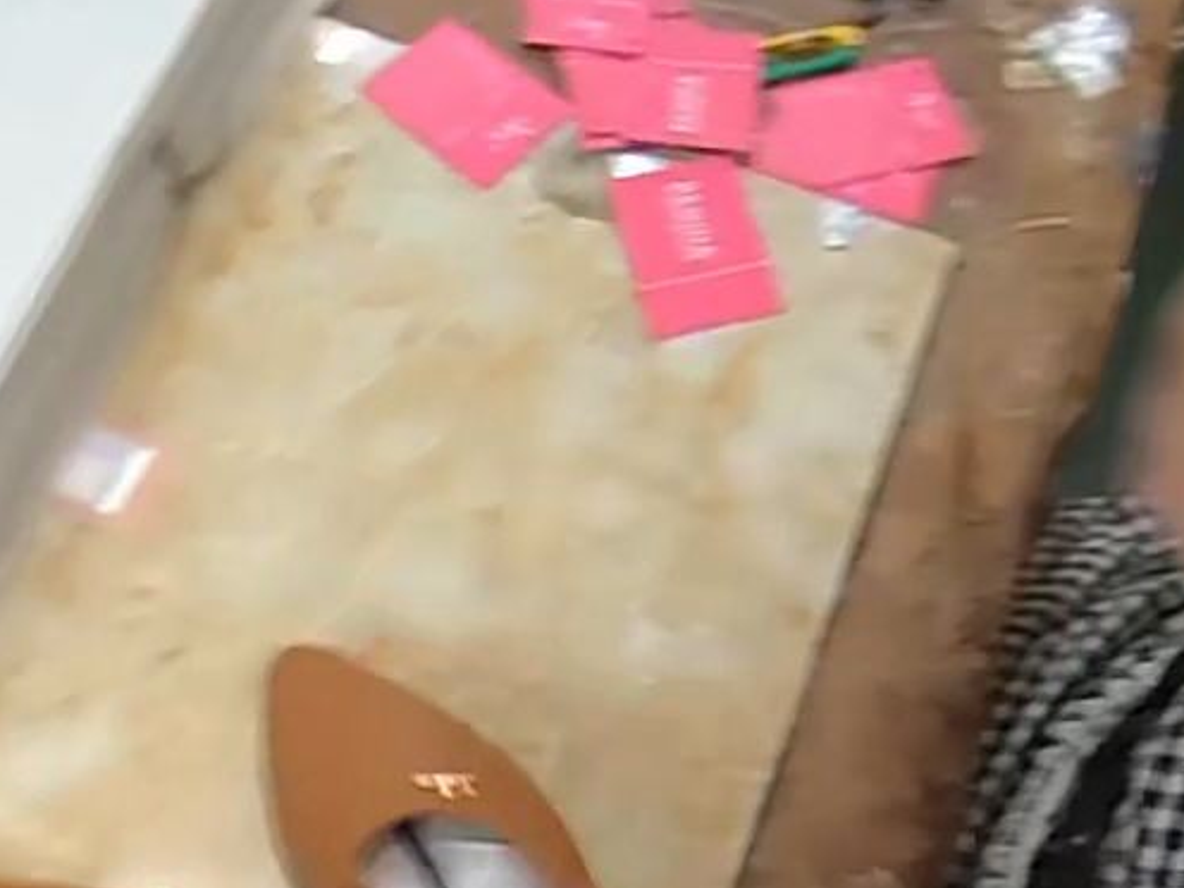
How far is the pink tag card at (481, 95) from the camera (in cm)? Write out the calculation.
Opposite edges: (405, 46), (530, 158)
Actual span ≈ 7.1 cm
Apparent span = √((530 − 405)² + (158 − 46)²) = 168 px
Focal length ≈ 1340 px
Distance = focal length × actual span ÷ apparent span = 1340 × 7.1 ÷ 168 = 56.6 cm
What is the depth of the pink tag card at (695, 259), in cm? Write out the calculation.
Opposite edges: (671, 158), (720, 330)
Actual span ≈ 7.3 cm
Apparent span = √((720 − 671)² + (330 − 158)²) = 179 px
Distance = focal length × actual span ÷ apparent span = 1340 × 7.3 ÷ 179 = 54.6 cm
